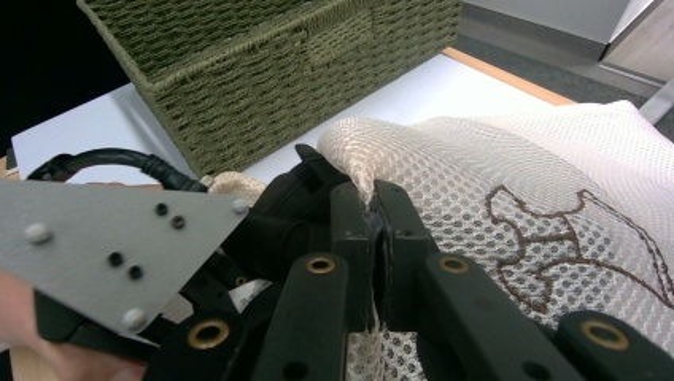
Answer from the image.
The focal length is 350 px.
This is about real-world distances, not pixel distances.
I'm wondering how far pixel 590,159 is from pixel 337,96.
approx. 9.5 in
What's the depth to pixel 604,70?
approx. 50.0 in
What depth does the camera see pixel 665,108 at?
approx. 43.2 in
Quick one: pixel 550,81 or pixel 259,172, which is farther out from the camera?
pixel 550,81
please estimate depth for pixel 92,54
approx. 24.1 in
